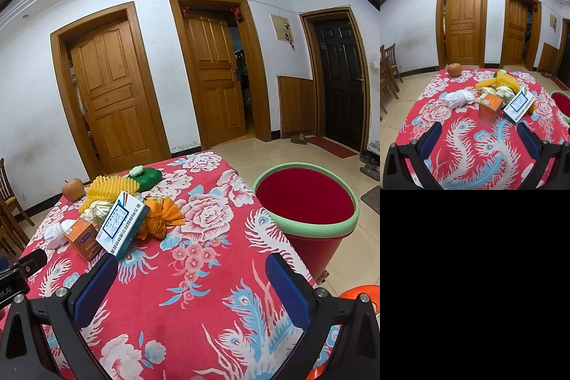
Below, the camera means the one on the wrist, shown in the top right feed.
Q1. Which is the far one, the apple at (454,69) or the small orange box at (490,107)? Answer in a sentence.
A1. Out of the apple at (454,69) and the small orange box at (490,107), the one further from the camera is the apple.

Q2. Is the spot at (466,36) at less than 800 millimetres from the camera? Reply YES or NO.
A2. NO

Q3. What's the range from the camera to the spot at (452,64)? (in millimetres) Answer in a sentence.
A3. From the lens, the spot at (452,64) is about 397 millimetres away.

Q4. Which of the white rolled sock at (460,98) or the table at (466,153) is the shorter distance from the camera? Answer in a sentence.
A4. Of the white rolled sock at (460,98) and the table at (466,153), nearest the camera position is the table.

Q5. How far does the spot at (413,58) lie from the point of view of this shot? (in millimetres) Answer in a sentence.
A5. From where the picture was taken, the spot at (413,58) is about 1578 millimetres away.

